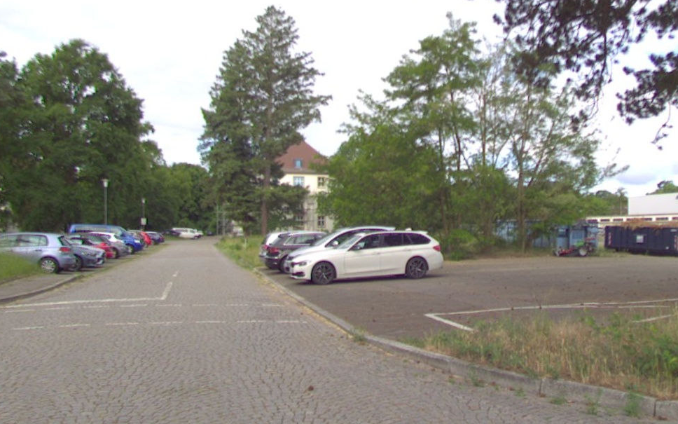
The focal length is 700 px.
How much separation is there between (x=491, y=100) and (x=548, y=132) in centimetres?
569

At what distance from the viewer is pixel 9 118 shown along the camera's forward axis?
8002 centimetres

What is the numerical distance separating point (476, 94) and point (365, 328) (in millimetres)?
24724

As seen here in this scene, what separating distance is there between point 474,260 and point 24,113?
68.4 m

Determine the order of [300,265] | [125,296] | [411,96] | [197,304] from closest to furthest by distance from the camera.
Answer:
[197,304] < [125,296] < [300,265] < [411,96]

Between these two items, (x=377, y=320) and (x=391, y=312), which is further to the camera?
(x=391, y=312)

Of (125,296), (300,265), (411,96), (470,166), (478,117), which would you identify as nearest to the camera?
(125,296)

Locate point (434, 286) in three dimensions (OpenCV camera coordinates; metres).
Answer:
(2.41, 1.82, 17.36)

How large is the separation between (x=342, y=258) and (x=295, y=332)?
9507 mm

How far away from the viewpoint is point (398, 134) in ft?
99.2

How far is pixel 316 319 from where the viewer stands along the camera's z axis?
12216 millimetres

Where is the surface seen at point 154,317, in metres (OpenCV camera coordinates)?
(-3.13, 1.75, 12.16)

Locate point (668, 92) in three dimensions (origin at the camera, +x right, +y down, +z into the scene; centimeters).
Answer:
(660, -231, 1359)

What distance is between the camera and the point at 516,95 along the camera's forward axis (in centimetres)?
3287

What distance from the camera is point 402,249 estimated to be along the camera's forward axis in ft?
66.7

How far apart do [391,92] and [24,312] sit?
21970 millimetres

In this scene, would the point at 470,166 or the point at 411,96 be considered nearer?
the point at 470,166

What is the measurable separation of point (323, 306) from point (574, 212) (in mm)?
20728

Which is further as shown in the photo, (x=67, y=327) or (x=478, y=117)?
(x=478, y=117)

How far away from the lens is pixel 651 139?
598 inches

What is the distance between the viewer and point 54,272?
80.4 feet

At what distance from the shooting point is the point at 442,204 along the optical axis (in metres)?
31.0

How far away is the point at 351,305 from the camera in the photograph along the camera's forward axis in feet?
45.7
